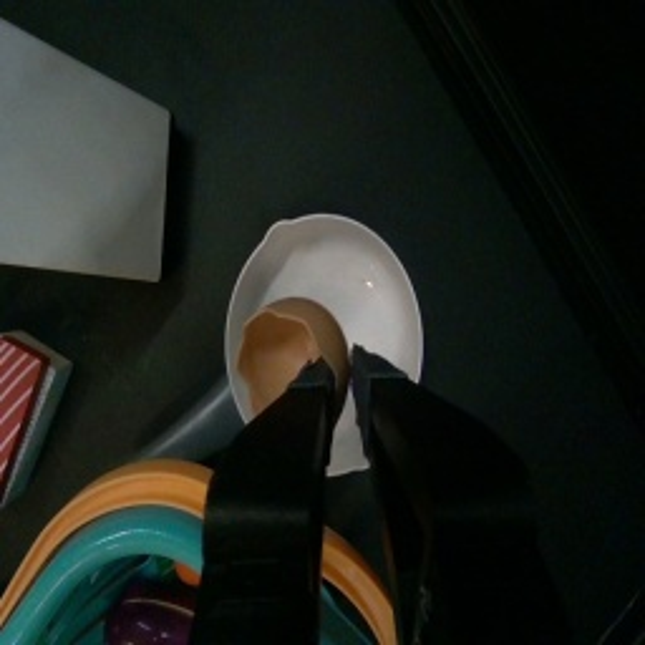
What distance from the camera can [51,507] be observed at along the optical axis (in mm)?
262
